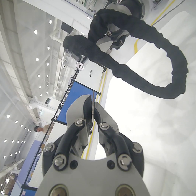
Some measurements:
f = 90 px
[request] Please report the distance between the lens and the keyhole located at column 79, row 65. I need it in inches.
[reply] 6.9 in
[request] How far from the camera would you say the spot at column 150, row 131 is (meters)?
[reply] 0.281 m
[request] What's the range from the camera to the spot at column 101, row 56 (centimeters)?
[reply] 12.8 cm
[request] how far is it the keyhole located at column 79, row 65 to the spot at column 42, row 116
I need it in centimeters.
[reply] 801.3 cm
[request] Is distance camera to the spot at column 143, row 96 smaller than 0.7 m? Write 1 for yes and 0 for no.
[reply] 1
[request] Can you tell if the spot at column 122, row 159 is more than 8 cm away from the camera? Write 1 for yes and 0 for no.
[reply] 0
